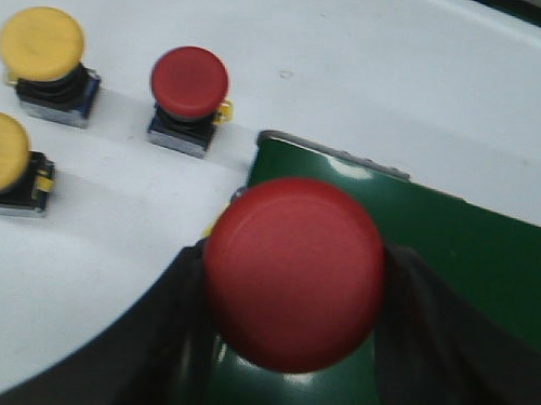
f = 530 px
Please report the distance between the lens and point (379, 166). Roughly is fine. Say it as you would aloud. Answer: two hundred seventy millimetres
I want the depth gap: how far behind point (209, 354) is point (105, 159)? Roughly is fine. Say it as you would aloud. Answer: two hundred four millimetres
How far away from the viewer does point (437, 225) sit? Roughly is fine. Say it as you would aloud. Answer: two hundred seventy millimetres
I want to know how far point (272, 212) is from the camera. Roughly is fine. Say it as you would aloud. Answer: one hundred fourteen millimetres
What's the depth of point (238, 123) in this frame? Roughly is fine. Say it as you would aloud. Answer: three hundred thirty-seven millimetres
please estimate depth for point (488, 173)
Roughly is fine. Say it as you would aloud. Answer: three hundred sixty millimetres
